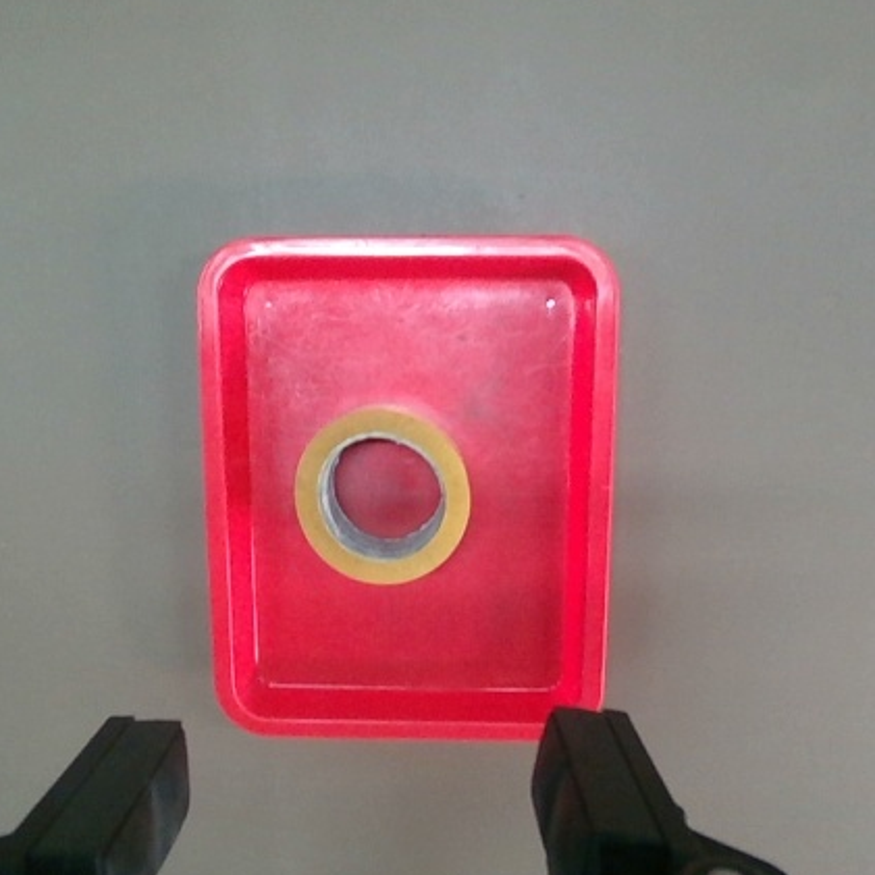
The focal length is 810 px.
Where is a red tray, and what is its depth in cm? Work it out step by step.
Position in the image: (406, 393)
Edge pixels: (408, 240), (408, 736)
Span in the image = 736 - 240 = 496 px
Actual span ≈ 33.1 cm
Distance from the camera = focal length * actual span / span in the image = 810 * 33.1 / 496 = 54.1 cm
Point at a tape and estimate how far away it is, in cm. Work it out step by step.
Position in the image: (356, 553)
Edge pixels: (296, 495), (470, 495)
Span in the image = 470 - 296 = 174 px
Actual span ≈ 10.9 cm
Distance from the camera = focal length * actual span / span in the image = 810 * 10.9 / 174 = 50.7 cm
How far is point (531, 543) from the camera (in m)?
0.56
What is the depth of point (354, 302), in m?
0.53
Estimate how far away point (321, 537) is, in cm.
50.8
